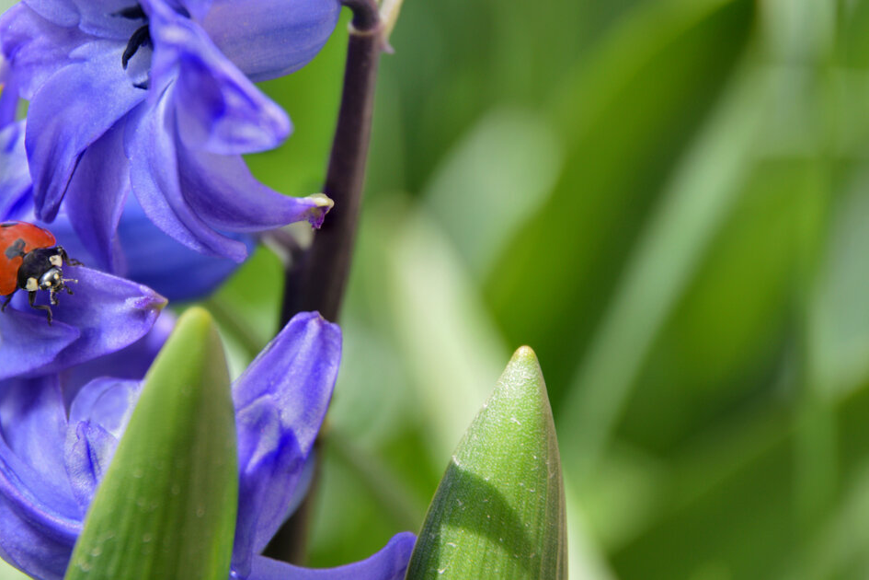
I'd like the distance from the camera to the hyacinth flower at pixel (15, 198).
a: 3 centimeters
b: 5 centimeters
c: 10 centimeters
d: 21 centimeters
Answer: c
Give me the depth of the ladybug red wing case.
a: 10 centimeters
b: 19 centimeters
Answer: a
